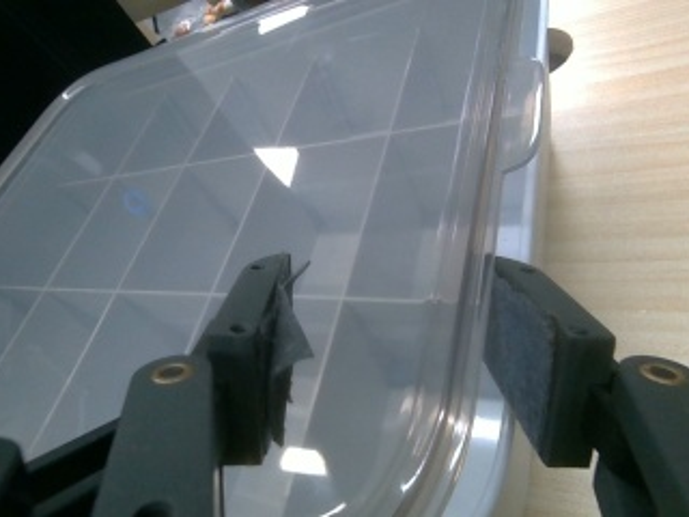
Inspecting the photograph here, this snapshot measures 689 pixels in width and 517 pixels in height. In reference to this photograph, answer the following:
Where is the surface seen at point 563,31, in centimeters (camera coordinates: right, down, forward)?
(13.2, -13.7, 28.1)

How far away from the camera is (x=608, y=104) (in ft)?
0.778

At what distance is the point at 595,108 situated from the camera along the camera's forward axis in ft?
0.784

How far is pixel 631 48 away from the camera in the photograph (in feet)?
0.823

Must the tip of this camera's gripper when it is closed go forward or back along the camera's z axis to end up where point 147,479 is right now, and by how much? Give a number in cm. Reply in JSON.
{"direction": "back", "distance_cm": 5.8}

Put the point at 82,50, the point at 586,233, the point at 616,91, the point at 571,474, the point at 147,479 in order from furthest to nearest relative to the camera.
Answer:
the point at 82,50
the point at 616,91
the point at 586,233
the point at 571,474
the point at 147,479

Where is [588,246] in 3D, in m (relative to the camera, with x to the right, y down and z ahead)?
(0.105, -0.005, 0.200)

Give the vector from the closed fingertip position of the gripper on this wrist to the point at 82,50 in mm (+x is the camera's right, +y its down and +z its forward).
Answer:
(-642, -510, 1011)

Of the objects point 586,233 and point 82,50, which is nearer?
point 586,233

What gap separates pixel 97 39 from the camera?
3.790 feet

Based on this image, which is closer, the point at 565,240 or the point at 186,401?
the point at 186,401

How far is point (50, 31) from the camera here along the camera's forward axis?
1.054 meters

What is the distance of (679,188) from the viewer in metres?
0.198

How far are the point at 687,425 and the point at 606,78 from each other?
0.781 feet

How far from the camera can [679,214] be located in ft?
0.629

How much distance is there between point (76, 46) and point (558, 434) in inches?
52.92

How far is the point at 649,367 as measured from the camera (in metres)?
0.074

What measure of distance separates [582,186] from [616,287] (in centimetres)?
5.5

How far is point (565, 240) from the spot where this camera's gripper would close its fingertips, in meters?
0.130

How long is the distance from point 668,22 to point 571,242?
0.489ft

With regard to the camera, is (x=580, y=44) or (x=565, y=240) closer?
(x=565, y=240)

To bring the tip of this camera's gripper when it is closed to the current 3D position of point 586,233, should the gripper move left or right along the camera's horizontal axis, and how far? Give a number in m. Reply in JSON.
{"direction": "right", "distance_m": 0.097}

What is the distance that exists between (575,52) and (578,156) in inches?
3.17

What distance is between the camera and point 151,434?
0.061 meters

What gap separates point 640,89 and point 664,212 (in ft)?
0.256

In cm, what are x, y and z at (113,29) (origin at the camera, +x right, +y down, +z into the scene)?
(-59.5, -59.0, 119.3)

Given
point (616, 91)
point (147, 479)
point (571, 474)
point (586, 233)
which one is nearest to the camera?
point (147, 479)
